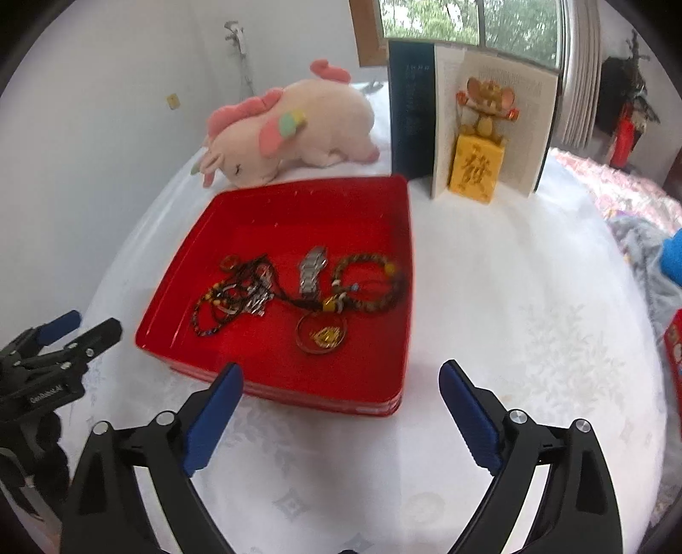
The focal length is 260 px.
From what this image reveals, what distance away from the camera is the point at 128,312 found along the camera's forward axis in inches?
12.37

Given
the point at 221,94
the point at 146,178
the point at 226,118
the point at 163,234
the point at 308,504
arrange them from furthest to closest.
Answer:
the point at 221,94 → the point at 146,178 → the point at 163,234 → the point at 226,118 → the point at 308,504

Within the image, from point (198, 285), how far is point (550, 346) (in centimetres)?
40.3

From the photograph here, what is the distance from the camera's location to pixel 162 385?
236 millimetres

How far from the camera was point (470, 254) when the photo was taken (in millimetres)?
268

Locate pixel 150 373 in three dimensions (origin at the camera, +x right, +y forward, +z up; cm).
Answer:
(-23.2, 24.7, -10.1)

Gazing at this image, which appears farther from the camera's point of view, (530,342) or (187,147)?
(187,147)

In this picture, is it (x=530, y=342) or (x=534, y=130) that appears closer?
(x=530, y=342)

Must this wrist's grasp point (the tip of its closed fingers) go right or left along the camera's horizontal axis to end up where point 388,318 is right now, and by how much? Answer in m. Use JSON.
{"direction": "right", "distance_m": 0.044}

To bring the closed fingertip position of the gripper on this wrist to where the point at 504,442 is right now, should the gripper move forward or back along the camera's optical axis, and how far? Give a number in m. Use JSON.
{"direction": "back", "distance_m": 0.069}

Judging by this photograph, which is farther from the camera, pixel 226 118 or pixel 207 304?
pixel 226 118

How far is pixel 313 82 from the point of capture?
316mm

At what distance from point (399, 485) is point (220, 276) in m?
0.30

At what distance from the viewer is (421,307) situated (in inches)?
9.55

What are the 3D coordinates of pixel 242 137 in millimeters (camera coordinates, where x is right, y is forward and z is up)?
(-147, 326, 231)

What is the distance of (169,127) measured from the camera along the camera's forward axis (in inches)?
39.10

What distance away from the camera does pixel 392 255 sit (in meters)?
0.28

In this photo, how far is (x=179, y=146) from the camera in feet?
3.66

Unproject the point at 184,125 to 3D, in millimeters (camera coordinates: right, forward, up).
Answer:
(-905, 1098, 962)

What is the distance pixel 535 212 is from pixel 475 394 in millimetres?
350

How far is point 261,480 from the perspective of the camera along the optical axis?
17.2cm

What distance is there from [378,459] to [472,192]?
346 millimetres

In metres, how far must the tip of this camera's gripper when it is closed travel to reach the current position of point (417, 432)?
0.11

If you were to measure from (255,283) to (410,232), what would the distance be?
0.18 m

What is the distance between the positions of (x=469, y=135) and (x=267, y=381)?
0.38m

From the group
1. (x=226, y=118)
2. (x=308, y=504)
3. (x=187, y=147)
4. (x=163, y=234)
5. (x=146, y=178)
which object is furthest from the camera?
(x=187, y=147)

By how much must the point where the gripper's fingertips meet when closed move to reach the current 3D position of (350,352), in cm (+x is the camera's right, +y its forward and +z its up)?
(0.8, 10.0, -1.9)
